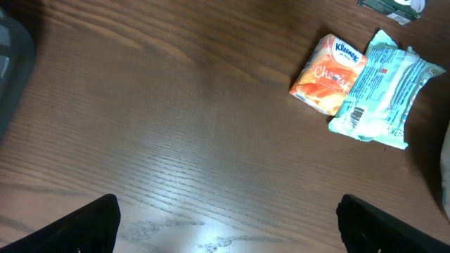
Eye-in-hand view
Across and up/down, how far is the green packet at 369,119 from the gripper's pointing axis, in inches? 6.2 right; 1.2 down
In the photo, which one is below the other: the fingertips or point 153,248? Point 153,248.
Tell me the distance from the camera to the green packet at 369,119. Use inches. 9.8
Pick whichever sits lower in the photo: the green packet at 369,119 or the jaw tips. The jaw tips.
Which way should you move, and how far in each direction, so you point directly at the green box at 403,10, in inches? 7.7 right; 3.1 up
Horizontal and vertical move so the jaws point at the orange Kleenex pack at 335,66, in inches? 4.5 right; 1.0 up
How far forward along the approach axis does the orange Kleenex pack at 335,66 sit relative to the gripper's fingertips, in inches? 6.8
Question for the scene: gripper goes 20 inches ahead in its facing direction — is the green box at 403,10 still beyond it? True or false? False.
